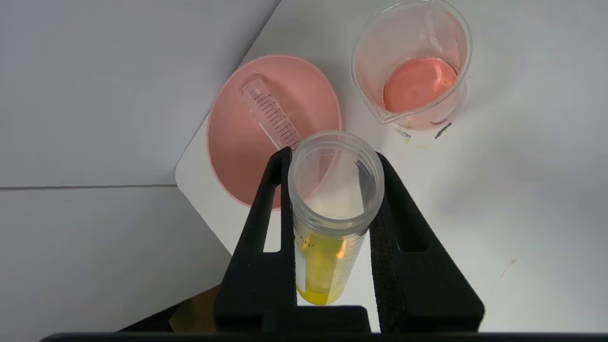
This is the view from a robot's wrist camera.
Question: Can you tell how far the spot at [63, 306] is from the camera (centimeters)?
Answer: 46.2 centimeters

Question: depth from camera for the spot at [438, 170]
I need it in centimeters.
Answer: 29.7 centimeters

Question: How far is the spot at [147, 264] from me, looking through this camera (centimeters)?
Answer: 56.3 centimeters

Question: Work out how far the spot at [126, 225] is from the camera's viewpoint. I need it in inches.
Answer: 17.6 inches

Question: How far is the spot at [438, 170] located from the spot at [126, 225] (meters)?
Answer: 0.425 meters

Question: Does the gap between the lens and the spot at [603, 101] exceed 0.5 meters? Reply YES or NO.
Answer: NO

